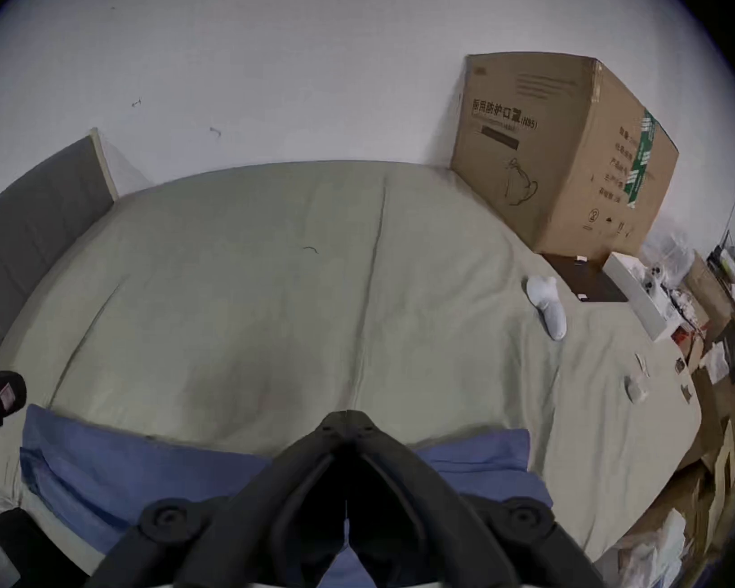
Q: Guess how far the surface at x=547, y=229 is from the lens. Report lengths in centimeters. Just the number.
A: 49.8
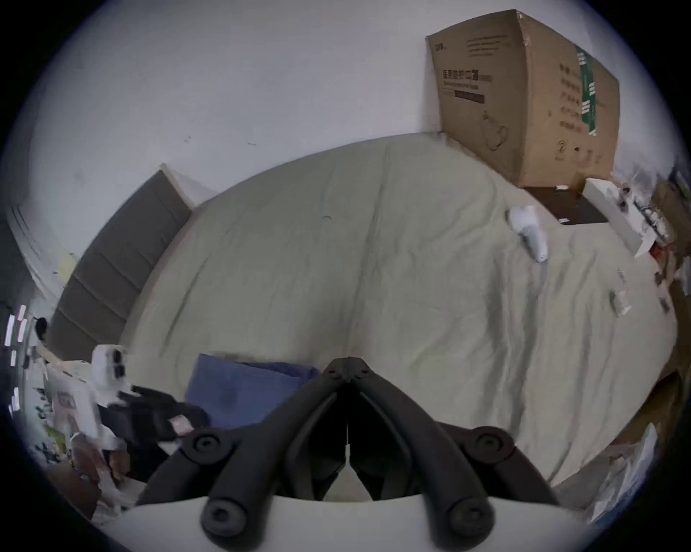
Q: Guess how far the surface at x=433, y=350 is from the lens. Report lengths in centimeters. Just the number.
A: 23.1
